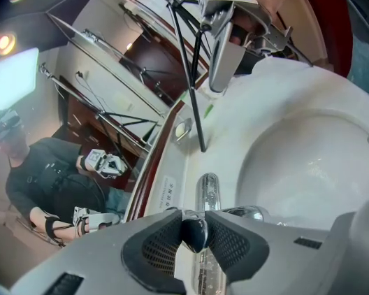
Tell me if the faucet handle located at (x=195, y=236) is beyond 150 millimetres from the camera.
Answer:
No.
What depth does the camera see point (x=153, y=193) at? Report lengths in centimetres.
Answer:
It's 23.0 centimetres away.
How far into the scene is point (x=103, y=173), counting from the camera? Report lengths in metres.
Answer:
It's about 0.426 metres away.
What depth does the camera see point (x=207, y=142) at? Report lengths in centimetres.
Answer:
Point (x=207, y=142) sits about 36.4 centimetres away.
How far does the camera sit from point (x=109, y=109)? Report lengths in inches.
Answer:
Approximately 30.9 inches.
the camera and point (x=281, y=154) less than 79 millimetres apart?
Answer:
No.
